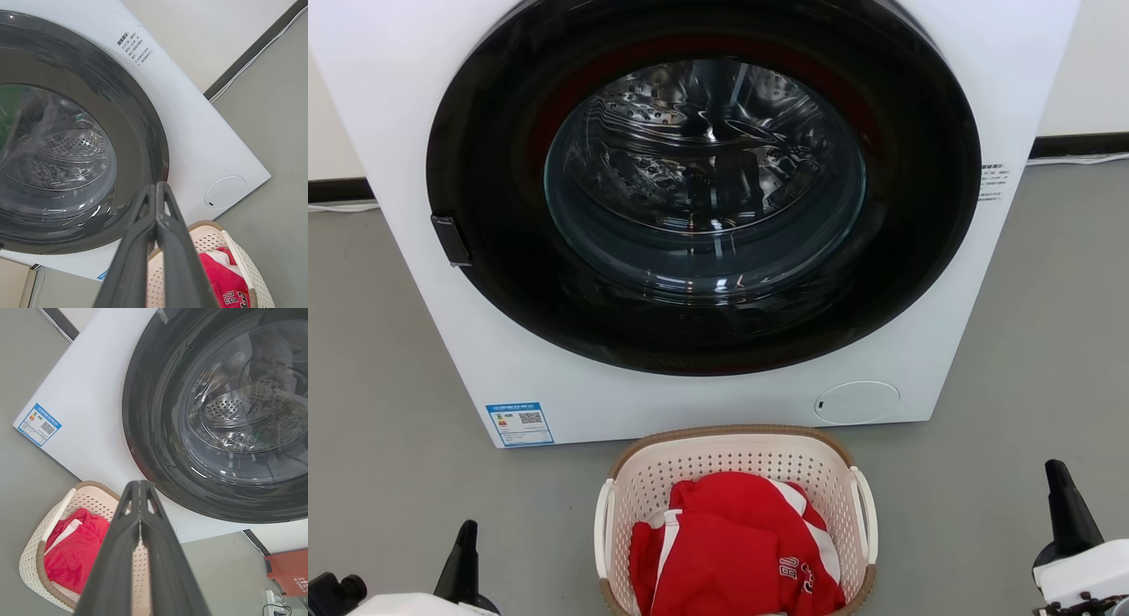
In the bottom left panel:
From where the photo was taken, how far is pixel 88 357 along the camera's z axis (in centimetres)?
37.1

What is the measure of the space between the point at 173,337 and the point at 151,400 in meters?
0.111

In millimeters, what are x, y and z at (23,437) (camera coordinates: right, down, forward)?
(-362, -68, 556)

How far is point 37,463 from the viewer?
0.558 m

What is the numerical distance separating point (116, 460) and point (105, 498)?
0.099m

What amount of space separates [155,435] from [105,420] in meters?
0.119

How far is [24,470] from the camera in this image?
525 millimetres

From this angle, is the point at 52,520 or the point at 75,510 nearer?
the point at 52,520

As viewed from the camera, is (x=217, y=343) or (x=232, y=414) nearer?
(x=217, y=343)

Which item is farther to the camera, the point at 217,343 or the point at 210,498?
the point at 210,498

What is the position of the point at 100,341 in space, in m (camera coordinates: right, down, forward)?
(-0.092, -0.208, 0.348)

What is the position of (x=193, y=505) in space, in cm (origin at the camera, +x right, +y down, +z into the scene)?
(9.5, 10.5, 52.2)

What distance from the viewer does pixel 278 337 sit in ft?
0.985

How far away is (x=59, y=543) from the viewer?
0.449m

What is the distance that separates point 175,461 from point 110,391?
20.2cm

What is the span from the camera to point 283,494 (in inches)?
17.85

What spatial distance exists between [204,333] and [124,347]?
0.133 m

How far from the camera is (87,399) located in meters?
0.430

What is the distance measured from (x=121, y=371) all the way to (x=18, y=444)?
36.8cm

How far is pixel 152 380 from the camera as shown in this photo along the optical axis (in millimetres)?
351

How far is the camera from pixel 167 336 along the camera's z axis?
300 millimetres
